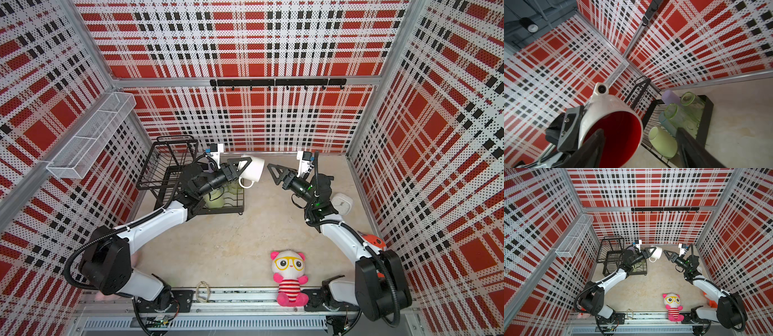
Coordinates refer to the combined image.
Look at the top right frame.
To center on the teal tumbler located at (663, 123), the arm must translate right.
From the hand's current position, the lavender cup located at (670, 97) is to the right.
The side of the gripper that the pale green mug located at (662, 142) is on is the right.
